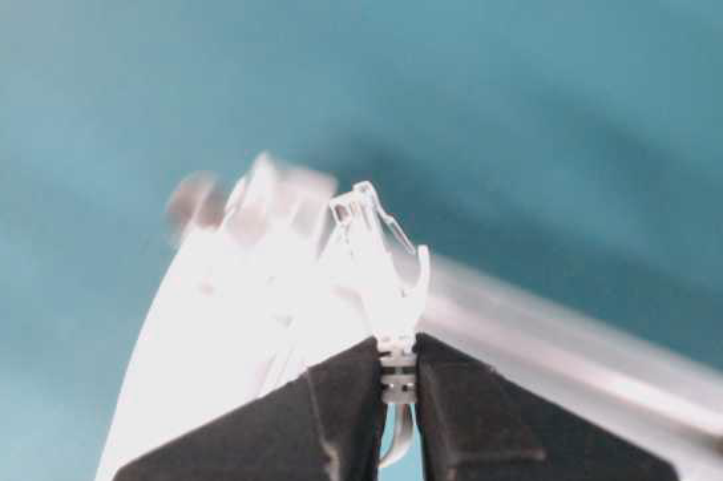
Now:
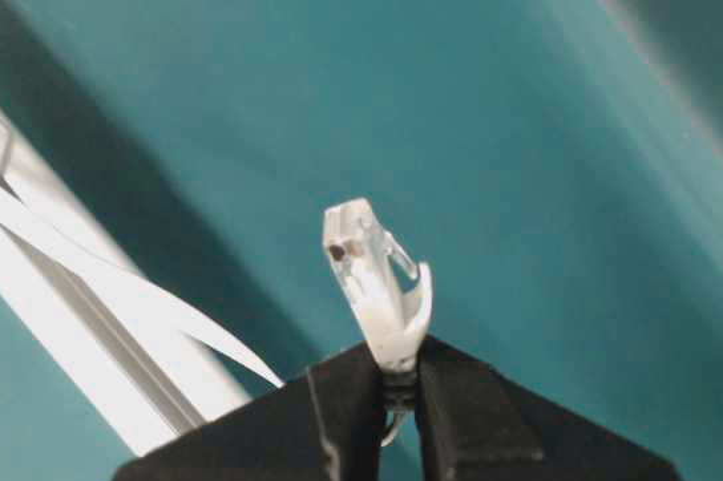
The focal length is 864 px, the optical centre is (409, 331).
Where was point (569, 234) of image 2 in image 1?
out of view
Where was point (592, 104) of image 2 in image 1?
out of view
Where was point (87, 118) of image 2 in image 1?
out of view
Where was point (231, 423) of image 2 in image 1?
on the gripper
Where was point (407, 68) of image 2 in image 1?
out of view
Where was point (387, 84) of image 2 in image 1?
out of view
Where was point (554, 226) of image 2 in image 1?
out of view
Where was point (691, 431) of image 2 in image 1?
out of view
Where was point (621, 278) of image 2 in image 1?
out of view
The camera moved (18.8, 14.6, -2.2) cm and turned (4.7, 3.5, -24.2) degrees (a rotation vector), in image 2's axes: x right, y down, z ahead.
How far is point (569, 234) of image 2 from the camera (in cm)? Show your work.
Same point in image 1: out of view, so can't triangulate
Estimated depth ≈ 25.8 cm
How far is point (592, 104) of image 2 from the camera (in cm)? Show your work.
Same point in image 1: out of view, so can't triangulate
Estimated depth ≈ 26.8 cm
